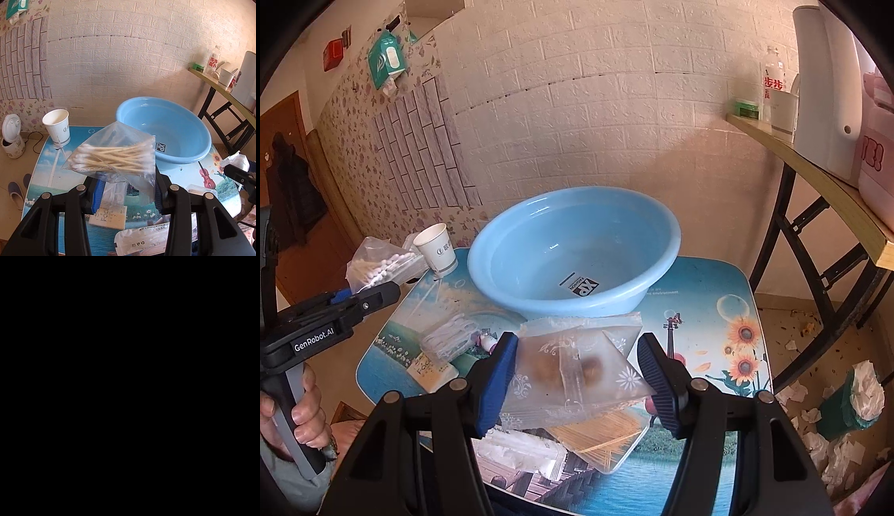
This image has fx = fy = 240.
What's the difference between how far the basin at (572, 250) is and how far the floss-pick bag at (449, 338) is from the camera?
(1) 0.137 m (2) 0.090 m (3) 0.039 m (4) 0.059 m
=> 1
Tell me the distance from the camera to the spot at (539, 78).
(1) 0.539 m (2) 0.321 m
=> 1
How much distance separates the camera from the toothpick box at (605, 437)?
(1) 0.112 m (2) 0.447 m (3) 0.282 m (4) 0.178 m
=> 4
which is nearer, the spot at (615, 457) or the picture-printed table at (708, 301)
(1) the picture-printed table at (708, 301) (2) the spot at (615, 457)
=> 2
The basin at (572, 250) is how far from the toothpick box at (605, 437)?
(1) 0.113 m (2) 0.181 m (3) 0.290 m (4) 0.071 m
=> 3
closest to cam between the spot at (631, 259) and the spot at (409, 255)?
(1) the spot at (409, 255) (2) the spot at (631, 259)
=> 1
Estimate the camera's range to the spot at (507, 214).
(1) 0.195 m (2) 0.350 m
=> 2
I need to know which of the spot at (753, 131) and the spot at (479, 178) is farther from the camera.
(1) the spot at (753, 131) (2) the spot at (479, 178)
=> 2
